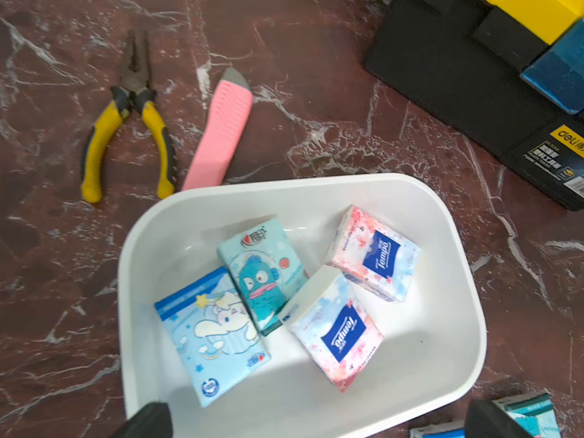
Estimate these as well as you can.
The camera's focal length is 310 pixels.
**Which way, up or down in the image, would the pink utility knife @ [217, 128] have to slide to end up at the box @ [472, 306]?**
down

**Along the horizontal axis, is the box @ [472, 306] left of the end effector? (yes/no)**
no

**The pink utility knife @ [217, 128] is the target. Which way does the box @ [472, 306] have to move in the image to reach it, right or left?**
left

